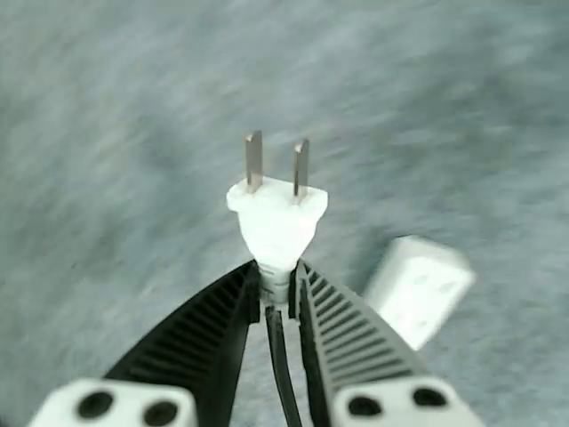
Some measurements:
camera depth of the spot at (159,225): 17.7 cm
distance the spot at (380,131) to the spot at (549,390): 18.4 cm
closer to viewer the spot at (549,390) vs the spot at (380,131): the spot at (380,131)
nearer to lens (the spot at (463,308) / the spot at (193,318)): the spot at (193,318)
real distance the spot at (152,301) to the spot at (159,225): 4.3 cm
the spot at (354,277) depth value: 18.0 cm
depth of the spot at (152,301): 19.7 cm
